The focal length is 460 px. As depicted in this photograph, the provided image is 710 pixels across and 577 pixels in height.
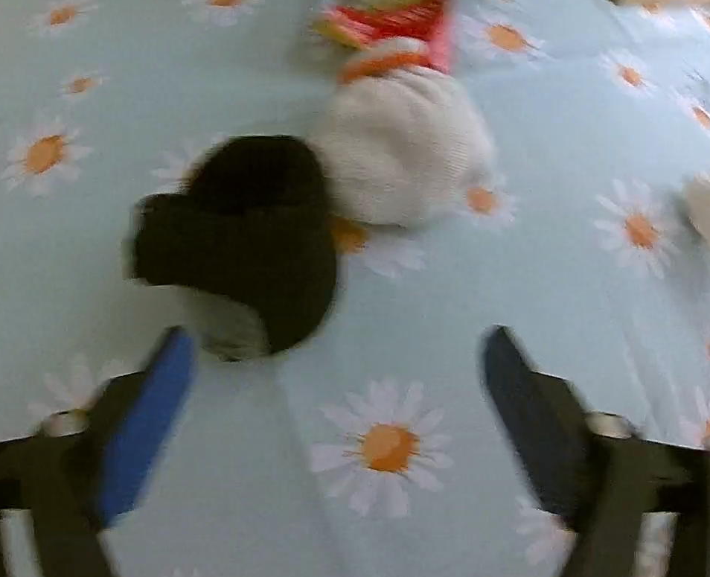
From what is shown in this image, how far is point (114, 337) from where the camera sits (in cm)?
19.0

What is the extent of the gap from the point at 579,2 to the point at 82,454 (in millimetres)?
413

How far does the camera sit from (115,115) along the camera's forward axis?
223 mm

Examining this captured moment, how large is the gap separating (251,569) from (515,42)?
338mm

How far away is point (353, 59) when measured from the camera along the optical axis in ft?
0.64

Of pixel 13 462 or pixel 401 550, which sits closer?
pixel 13 462

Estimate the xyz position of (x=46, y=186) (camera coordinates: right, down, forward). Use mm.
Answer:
(-170, -50, 207)

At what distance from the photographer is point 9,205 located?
0.661 ft

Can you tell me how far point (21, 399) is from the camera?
175 millimetres

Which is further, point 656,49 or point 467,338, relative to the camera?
point 656,49

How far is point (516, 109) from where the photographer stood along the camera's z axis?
0.25m

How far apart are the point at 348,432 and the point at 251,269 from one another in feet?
0.29

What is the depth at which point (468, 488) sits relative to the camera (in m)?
0.18

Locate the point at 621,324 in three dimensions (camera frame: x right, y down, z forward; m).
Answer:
(0.139, 0.024, 0.212)

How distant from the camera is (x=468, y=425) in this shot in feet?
0.64

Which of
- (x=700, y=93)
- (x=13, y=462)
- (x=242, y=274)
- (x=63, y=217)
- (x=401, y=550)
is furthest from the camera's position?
(x=700, y=93)

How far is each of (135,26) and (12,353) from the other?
0.22 metres

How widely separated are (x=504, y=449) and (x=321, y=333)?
9.8 cm

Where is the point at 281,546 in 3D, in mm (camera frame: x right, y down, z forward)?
(-29, 111, 172)

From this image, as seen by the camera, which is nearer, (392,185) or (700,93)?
(392,185)

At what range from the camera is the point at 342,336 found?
0.20m

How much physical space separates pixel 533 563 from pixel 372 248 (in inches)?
6.78

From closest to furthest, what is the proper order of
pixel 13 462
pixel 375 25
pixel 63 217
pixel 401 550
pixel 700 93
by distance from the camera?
pixel 13 462 → pixel 401 550 → pixel 63 217 → pixel 375 25 → pixel 700 93
